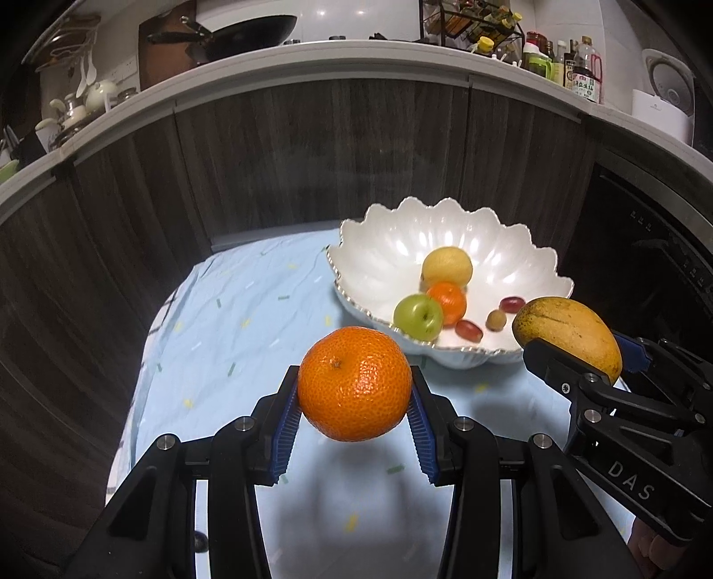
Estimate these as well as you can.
The depth of the mango at pixel (568, 333) is 108 mm.
From the viewpoint of this photo, the small tan fruit at pixel (495, 320) is 266 mm away.
The white scalloped bowl at pixel (379, 250) and the lemon at pixel (446, 266) sit about 105 mm from each other.
